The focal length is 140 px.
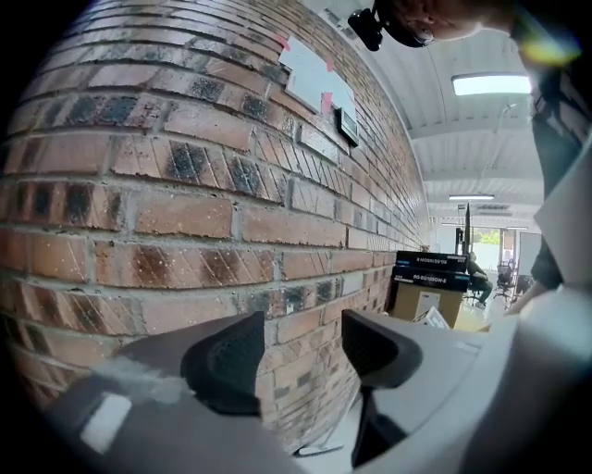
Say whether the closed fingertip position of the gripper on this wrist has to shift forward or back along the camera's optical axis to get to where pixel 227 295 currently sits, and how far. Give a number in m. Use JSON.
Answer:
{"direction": "forward", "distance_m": 0.052}

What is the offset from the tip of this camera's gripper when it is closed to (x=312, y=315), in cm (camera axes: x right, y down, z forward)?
(1.6, 9.7, 15.4)

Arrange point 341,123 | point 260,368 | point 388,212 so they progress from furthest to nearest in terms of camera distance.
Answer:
point 388,212 → point 341,123 → point 260,368

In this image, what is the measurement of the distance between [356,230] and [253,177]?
284mm

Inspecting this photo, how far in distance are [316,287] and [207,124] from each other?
31.5cm

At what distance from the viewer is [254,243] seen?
0.603ft

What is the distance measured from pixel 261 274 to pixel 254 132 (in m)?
0.21

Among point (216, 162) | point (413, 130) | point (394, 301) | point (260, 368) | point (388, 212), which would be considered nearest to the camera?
point (216, 162)

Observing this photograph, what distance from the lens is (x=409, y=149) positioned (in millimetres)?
1133

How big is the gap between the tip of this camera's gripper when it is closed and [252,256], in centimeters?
10.8

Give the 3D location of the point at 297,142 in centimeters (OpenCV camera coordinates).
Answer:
(-0.6, -17.5, 21.6)

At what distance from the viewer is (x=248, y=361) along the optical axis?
0.213ft

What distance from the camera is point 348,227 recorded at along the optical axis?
32.7 cm

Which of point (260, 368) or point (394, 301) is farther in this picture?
point (394, 301)

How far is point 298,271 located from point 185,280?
166 mm

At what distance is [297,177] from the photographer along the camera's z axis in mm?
222

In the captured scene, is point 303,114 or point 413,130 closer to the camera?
point 303,114

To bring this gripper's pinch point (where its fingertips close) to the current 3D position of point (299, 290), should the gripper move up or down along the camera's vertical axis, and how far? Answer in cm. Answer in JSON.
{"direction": "down", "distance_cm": 3.3}

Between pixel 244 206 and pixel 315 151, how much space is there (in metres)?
0.18

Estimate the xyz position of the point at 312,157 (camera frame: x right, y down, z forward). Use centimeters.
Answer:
(2.2, -15.8, 24.1)

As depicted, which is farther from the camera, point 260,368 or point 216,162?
point 260,368

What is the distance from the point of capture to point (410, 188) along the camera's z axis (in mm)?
970

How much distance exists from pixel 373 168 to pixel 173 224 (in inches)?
21.69

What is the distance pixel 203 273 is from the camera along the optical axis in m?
0.14

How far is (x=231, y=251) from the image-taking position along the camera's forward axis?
0.539 ft

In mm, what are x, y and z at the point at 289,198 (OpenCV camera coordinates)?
(-17, -68, 215)

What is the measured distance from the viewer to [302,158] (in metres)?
0.23
